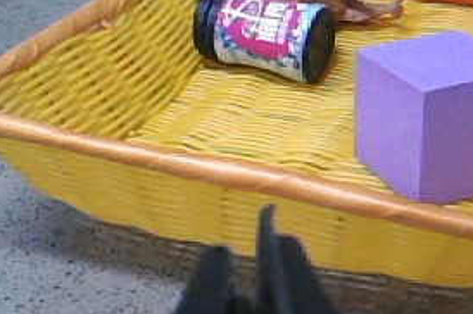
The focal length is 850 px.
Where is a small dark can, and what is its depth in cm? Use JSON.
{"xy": [247, 26], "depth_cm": 50.7}
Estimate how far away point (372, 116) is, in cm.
41.1
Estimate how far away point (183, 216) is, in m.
0.350
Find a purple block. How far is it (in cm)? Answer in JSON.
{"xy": [442, 107], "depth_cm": 37.3}
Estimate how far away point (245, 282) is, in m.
0.099
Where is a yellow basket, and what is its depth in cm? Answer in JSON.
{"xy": [209, 159], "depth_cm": 32.3}
